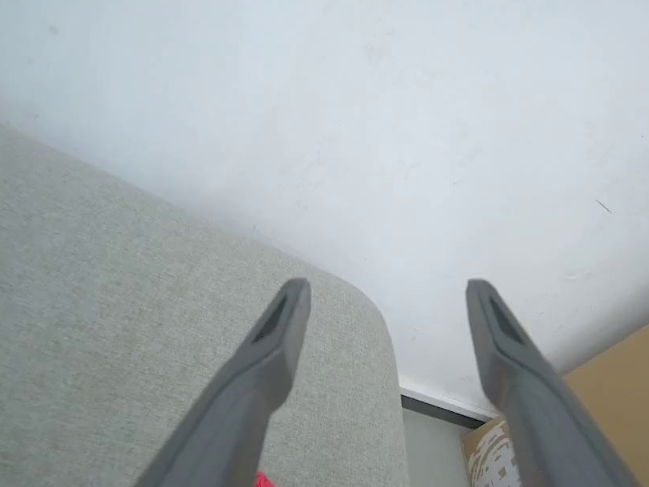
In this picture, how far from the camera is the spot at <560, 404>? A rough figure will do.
6 cm
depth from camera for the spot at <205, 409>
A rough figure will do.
7 cm
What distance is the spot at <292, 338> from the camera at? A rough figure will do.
9 cm
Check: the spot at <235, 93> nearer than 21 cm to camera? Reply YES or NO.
NO
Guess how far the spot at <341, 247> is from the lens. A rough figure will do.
59 cm
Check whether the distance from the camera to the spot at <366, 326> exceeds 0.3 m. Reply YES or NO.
YES
